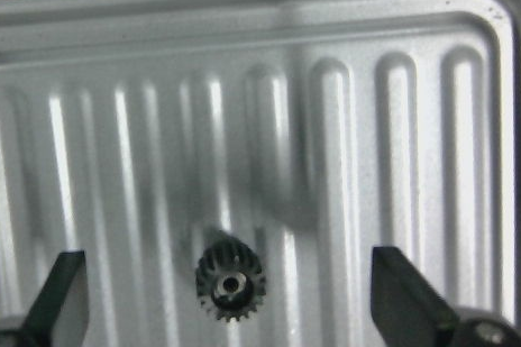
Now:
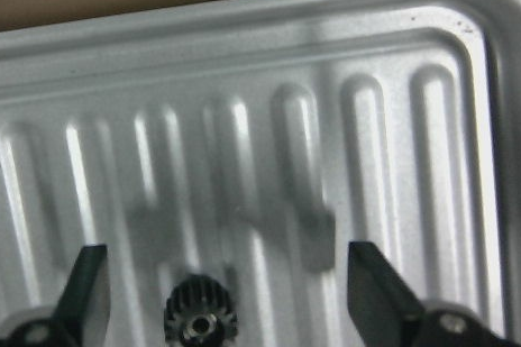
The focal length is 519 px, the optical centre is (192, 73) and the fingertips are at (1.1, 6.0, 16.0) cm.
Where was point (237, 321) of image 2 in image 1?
[265, 282]
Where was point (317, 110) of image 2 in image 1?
[352, 85]
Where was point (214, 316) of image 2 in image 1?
[244, 275]
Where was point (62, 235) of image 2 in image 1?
[103, 192]
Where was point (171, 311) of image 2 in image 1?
[204, 269]
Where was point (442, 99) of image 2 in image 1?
[471, 80]
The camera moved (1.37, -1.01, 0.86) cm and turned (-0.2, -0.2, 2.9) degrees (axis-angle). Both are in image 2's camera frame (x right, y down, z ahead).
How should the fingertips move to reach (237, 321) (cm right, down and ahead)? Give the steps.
Same point in image 1: (265, 282)
Lens distortion: small
Corrected for the turn = (265, 282) rotated by (0.2, 0.2, -2.9) degrees = (277, 276)
Disparity in y = 276 - 321 = -45 px
Pixels from centre = 276 - 73 = 203 px
Depth = (focal length * move down - pixels from centre * move ahead) / disparity = (519 * (-1.01) - 203 * 0.86) / (-45) = (-524.19 - 174.58) / (-45) = -698.77 / (-45) = 15.5 cm
Right of the camera = (x - centre x) * depth / focal length = (237 - 192) * 15.5 / 519 = 1.3 cm
Down from the camera = (y - centre y) * depth / focal length = (321 - 73) * 15.5 / 519 = 7.4 cm
From the fingertips = (right, down, depth) - fingertips = (1.3, 7.4, 15.5) - (1.1, 6.0, 16.0) = (0.2, 1.4, -0.5) cm
Between the fingers? maybe
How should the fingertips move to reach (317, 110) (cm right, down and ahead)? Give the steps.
Same point in image 1: (352, 85)
Lens distortion: small
Corrected for the turn = (352, 85) rotated by (0.2, 0.2, -2.9) degrees = (354, 75)
Disparity in x = 354 - 317 = 37 px
Pixels from centre = 354 - 192 = 162 px
Depth = (focal length * move right - pixels from centre * move ahead) / disparity = (519 * 1.37 - 162 * 0.86) / 37 = (711.03 - 139.32) / 37 = 571.71 / 37 = 15.5 cm
Right of the camera = (x - centre x) * depth / focal length = (317 - 192) * 15.5 / 519 = 3.7 cm
Down from the camera = (y - centre y) * depth / focal length = (110 - 73) * 15.5 / 519 = 1.1 cm
From the fingertips = (right, down, depth) - fingertips = (3.7, 1.1, 15.5) - (1.1, 6.0, 16.0) = (2.6, -4.9, -0.5) cm
Between the fingers? no
